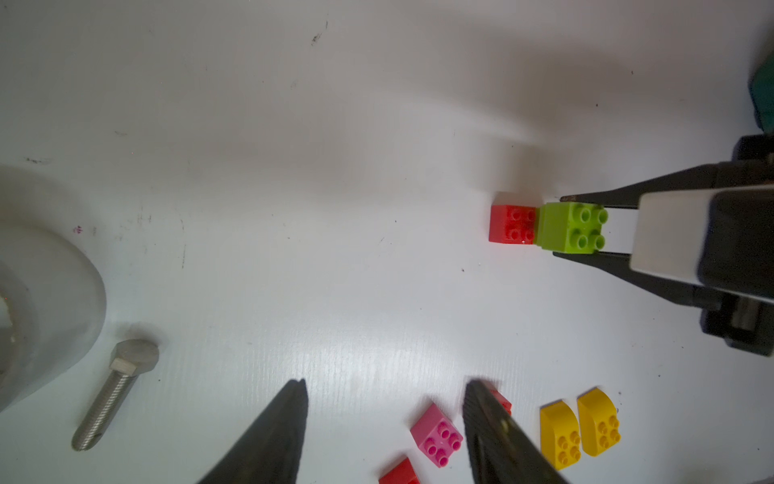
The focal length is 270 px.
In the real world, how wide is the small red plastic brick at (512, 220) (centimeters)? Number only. 3.8
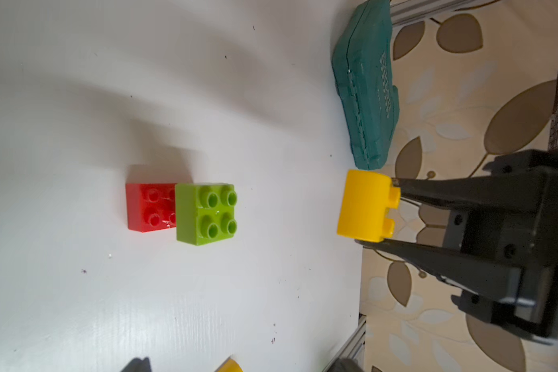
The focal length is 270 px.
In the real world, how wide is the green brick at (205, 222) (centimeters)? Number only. 3.6
